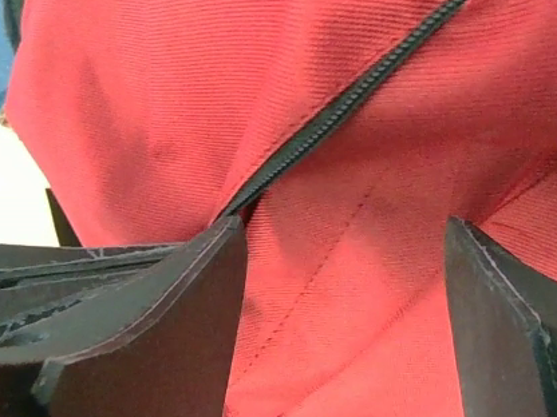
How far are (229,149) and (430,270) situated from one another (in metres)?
0.072

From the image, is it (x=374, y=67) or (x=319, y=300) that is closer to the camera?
(x=374, y=67)

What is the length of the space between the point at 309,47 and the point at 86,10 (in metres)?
0.112

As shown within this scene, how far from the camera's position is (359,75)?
0.138 meters

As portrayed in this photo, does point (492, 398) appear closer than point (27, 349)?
No

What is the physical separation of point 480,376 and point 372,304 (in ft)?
0.233

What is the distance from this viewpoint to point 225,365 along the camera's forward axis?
5.22 inches

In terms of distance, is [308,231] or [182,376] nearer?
[182,376]

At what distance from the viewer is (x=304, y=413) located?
221 mm

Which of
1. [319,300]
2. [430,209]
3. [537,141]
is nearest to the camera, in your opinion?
[537,141]

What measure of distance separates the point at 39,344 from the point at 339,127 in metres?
0.092

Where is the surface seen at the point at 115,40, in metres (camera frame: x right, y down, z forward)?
(-0.057, -0.059, 0.205)

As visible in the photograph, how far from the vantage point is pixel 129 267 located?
17.2 centimetres

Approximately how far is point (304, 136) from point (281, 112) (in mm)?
10

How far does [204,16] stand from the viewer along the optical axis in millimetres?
168

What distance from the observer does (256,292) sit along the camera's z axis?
0.192 meters

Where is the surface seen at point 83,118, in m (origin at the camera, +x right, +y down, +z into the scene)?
(-0.074, -0.035, 0.227)

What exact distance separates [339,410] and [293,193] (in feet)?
0.291

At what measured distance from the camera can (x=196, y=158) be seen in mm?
192

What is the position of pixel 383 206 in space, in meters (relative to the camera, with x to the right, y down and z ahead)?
(0.030, -0.001, 0.161)

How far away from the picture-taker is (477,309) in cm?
10.8

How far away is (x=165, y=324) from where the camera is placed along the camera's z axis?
9.1 cm

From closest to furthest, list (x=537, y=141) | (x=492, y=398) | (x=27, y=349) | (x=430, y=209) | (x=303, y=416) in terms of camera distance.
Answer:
1. (x=27, y=349)
2. (x=492, y=398)
3. (x=537, y=141)
4. (x=430, y=209)
5. (x=303, y=416)
